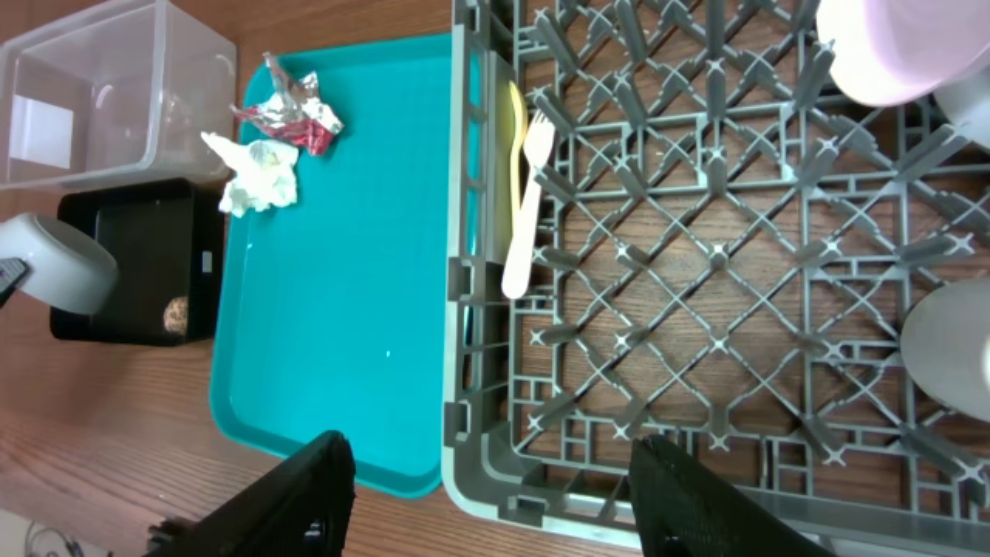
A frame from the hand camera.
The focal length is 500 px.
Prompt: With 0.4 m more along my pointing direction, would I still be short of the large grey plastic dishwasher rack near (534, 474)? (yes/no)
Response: no

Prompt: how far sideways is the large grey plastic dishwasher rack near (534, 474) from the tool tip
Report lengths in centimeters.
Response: right by 3.1

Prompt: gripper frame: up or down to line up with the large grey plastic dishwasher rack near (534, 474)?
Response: down

